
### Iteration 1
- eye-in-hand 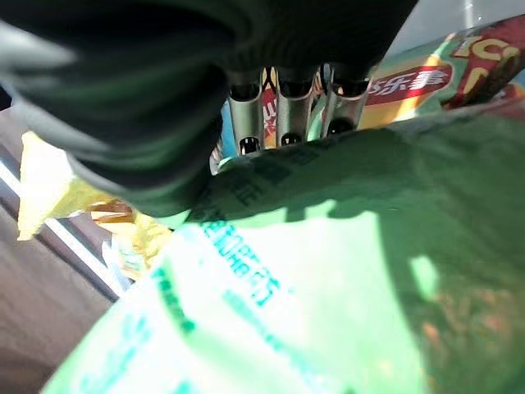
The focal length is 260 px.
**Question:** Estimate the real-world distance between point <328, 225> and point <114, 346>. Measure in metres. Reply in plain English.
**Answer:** A string stretched from point <328, 225> to point <114, 346> would measure 0.064 m.

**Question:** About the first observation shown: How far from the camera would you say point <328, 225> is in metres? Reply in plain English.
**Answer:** Point <328, 225> is at a depth of 0.067 m.


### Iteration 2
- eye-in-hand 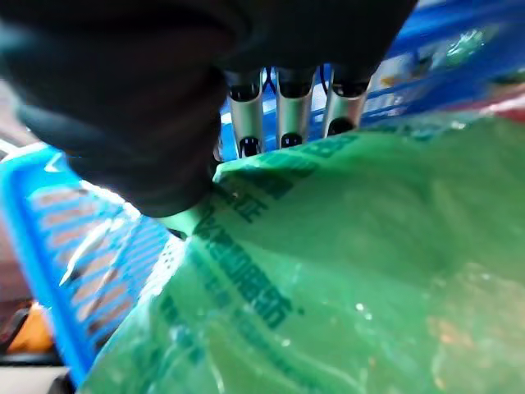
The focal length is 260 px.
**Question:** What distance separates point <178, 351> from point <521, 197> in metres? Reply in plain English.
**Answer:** Measured in 3D, the distance from point <178, 351> to point <521, 197> is 0.113 m.

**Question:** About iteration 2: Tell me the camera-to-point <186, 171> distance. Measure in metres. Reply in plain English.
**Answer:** The estimated depth of point <186, 171> from the camera is 0.075 m.

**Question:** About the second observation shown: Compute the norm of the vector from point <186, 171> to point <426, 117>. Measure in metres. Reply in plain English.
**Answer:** The 3D distance between point <186, 171> and point <426, 117> comes to 0.101 m.

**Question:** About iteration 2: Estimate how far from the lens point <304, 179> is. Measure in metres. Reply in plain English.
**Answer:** The estimated depth of point <304, 179> from the camera is 0.089 m.

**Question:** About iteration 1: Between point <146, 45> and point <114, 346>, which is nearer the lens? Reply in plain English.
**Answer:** Comparing point <114, 346> and point <146, 45>, the smaller distance from the camera belongs to point <146, 45>.

